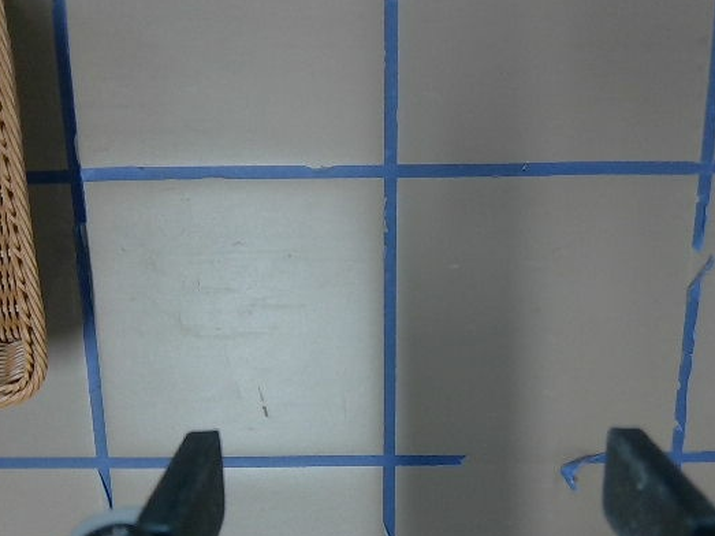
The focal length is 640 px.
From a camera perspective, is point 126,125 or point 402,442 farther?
point 402,442

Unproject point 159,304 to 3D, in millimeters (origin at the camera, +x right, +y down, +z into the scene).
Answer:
(-157, 29, 509)

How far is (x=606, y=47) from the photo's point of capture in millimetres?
467

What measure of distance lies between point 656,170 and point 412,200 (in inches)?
7.33

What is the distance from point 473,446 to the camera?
1.727 feet

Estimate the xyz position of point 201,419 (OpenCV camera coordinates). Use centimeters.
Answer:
(-12.9, 12.5, 52.6)

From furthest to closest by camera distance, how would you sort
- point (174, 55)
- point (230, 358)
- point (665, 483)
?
1. point (230, 358)
2. point (174, 55)
3. point (665, 483)

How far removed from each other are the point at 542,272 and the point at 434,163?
0.395 ft

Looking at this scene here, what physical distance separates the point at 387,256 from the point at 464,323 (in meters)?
0.082

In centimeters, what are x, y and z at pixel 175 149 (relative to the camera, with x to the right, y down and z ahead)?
(-13.7, -8.9, 48.7)

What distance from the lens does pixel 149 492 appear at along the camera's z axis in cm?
54.0

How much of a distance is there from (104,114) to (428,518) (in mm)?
416

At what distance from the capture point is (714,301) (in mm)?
501

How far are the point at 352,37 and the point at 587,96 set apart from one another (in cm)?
17.8

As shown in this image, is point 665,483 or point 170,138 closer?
point 665,483

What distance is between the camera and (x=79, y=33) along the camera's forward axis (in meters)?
0.472

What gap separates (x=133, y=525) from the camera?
105mm

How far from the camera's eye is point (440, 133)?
48.1 cm

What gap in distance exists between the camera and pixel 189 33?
471mm

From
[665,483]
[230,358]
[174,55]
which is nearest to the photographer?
[665,483]

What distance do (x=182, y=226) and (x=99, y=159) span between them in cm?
7.9

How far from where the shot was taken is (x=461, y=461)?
52.9 cm
